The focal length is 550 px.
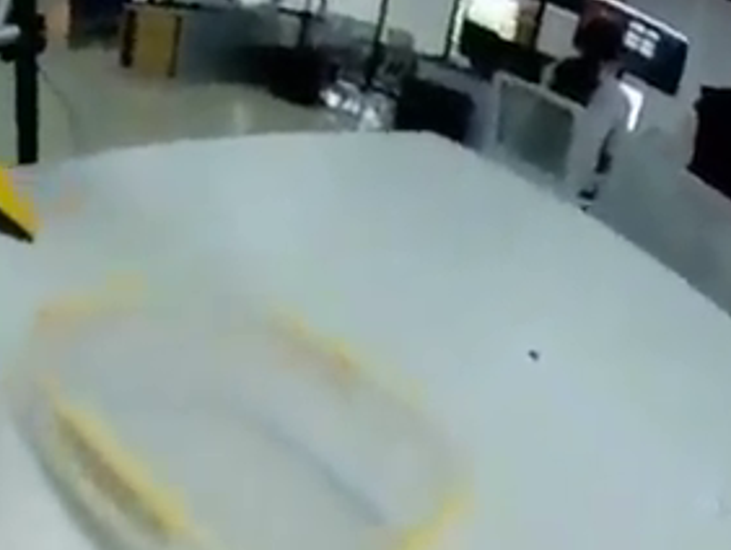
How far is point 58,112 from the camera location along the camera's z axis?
129.64 inches

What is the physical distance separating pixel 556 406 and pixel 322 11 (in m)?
5.619

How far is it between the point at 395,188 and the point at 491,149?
164.8 centimetres

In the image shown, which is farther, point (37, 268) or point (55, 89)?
point (55, 89)

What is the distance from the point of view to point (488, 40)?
490.2cm

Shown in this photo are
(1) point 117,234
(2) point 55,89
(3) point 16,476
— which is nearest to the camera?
(3) point 16,476

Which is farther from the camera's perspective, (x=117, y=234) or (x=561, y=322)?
(x=561, y=322)

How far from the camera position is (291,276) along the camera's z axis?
435 mm

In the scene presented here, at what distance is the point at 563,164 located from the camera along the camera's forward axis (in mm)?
2013

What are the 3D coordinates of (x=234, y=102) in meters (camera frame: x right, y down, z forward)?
(-1.002, -1.470, 4.377)

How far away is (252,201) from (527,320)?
0.961 feet

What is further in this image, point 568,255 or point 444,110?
point 444,110

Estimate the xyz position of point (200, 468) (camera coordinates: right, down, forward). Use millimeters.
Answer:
(-78, 93, 244)

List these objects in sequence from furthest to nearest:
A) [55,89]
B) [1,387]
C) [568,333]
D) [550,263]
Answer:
[55,89]
[550,263]
[568,333]
[1,387]

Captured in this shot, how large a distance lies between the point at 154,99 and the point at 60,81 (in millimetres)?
987

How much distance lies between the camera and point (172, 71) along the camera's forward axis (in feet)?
15.281

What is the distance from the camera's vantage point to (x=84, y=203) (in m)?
0.464

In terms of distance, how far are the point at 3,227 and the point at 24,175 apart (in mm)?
373

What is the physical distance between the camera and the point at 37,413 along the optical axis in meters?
0.239

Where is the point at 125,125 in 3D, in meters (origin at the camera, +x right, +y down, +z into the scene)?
(-1.486, -1.036, 3.281)

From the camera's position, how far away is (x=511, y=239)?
0.683 m

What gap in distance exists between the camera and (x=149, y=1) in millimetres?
5005

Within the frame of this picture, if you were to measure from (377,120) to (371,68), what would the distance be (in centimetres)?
69.8
